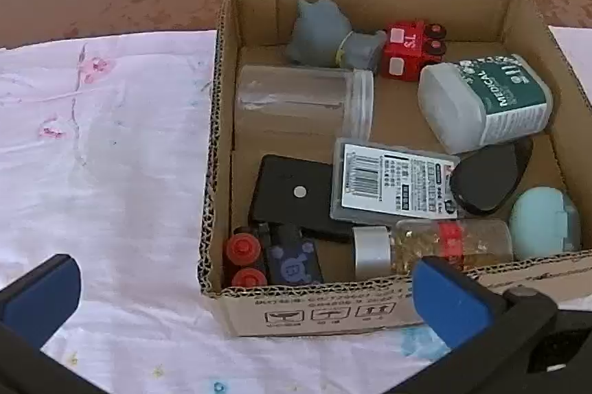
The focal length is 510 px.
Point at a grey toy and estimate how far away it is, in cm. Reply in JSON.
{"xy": [323, 41], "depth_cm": 37.3}
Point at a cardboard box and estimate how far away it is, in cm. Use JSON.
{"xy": [487, 19], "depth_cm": 40.0}
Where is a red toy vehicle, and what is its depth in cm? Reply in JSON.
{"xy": [415, 44], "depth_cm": 37.6}
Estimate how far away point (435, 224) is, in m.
0.27
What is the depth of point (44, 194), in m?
0.36
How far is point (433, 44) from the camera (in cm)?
37.3
